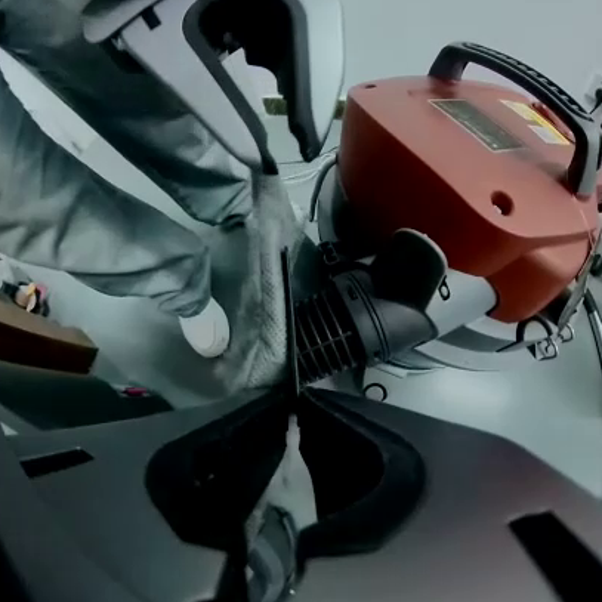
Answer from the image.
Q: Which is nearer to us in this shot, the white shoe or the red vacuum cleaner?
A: The red vacuum cleaner
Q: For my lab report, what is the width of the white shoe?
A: 0.113 m
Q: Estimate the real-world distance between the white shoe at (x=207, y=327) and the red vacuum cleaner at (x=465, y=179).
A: 0.562 m
